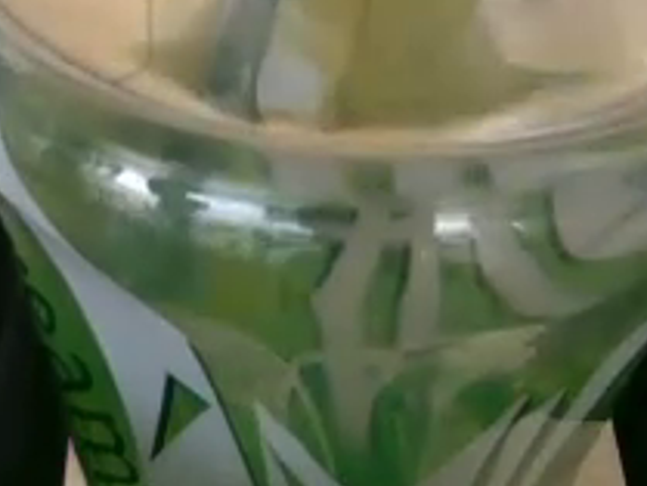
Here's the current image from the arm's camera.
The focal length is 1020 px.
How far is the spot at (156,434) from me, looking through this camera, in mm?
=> Approx. 87 mm
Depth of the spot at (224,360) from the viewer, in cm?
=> Approx. 7.8 cm
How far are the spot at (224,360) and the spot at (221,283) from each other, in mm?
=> Approx. 7 mm
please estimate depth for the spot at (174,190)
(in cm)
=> Approx. 7.1 cm
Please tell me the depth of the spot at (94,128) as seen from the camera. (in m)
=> Approx. 0.072 m
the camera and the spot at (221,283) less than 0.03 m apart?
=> No
